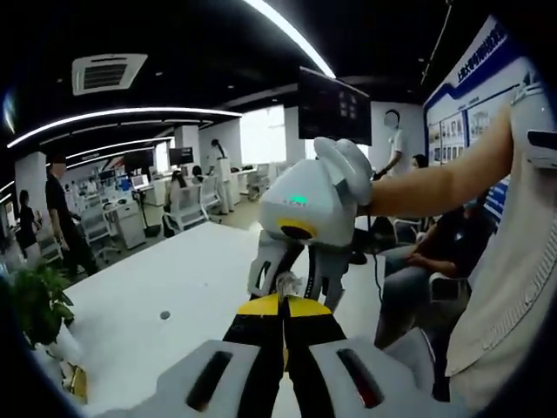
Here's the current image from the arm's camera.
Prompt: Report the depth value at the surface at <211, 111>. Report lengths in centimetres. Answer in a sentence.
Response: The range from the camera to the surface at <211, 111> is 442.5 centimetres.

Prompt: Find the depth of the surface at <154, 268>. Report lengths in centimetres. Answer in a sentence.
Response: The surface at <154, 268> is at a depth of 71.4 centimetres.

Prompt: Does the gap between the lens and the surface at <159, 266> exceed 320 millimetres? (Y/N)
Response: Y

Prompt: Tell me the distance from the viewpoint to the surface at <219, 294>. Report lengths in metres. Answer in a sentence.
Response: Seen from the camera, the surface at <219, 294> lies at a depth of 0.592 metres.

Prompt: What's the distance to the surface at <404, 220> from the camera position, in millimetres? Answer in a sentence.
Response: The range from the camera to the surface at <404, 220> is 1425 millimetres.

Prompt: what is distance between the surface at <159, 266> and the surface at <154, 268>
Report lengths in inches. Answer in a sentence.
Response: The straight-line distance between the surface at <159, 266> and the surface at <154, 268> is 1.2 inches.

